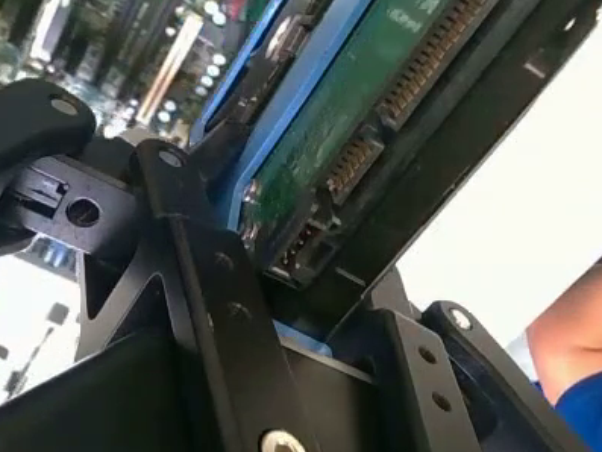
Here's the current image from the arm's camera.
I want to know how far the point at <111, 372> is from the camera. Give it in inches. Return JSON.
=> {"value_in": 2.9}
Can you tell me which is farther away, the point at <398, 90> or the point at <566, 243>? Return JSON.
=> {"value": "point at <566, 243>"}
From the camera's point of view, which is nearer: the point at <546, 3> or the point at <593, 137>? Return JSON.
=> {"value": "point at <546, 3>"}
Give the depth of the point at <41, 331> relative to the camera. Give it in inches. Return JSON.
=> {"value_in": 22.1}
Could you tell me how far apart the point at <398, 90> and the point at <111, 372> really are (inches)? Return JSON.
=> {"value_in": 2.5}
